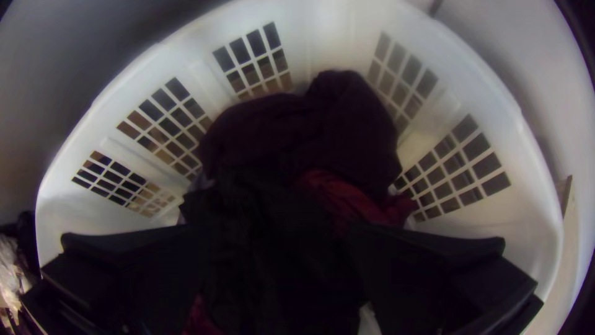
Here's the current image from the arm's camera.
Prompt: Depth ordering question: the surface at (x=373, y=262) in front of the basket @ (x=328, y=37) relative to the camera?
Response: yep

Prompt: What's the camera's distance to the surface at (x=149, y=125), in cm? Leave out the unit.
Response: 23.2

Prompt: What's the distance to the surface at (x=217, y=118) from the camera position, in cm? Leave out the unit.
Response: 27.9

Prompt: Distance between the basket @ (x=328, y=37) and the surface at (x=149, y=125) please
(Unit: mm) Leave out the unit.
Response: 255

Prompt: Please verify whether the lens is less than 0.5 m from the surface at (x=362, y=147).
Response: yep

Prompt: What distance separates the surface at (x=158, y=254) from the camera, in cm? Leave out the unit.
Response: 5.6

